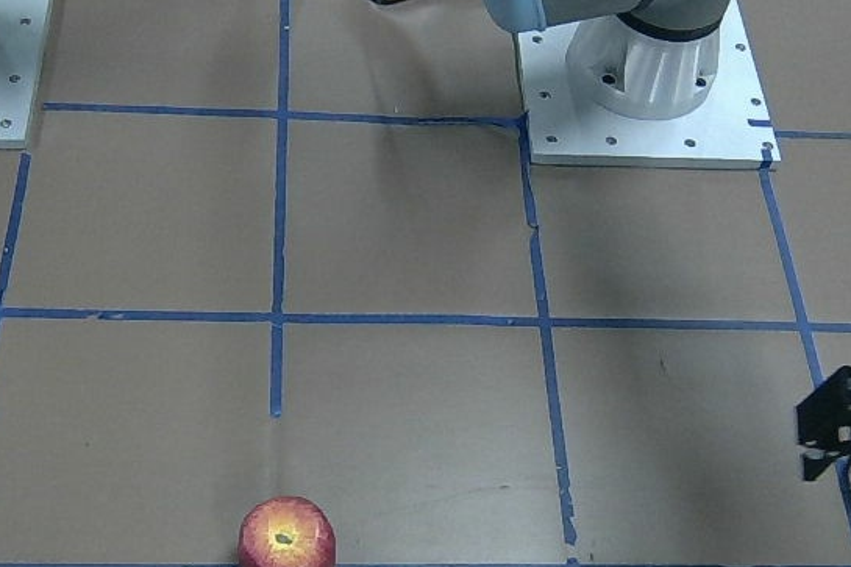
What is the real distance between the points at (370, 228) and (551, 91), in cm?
24.7
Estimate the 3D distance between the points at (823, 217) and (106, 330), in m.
0.688
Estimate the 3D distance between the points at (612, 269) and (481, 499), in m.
0.280
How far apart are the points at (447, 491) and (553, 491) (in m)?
0.088
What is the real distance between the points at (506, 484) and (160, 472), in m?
0.286
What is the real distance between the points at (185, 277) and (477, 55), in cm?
41.2
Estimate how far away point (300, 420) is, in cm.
92.0
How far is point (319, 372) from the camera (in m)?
0.946
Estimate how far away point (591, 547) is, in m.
0.871
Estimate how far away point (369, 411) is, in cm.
93.2
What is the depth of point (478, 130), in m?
1.091
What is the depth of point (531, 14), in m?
0.937
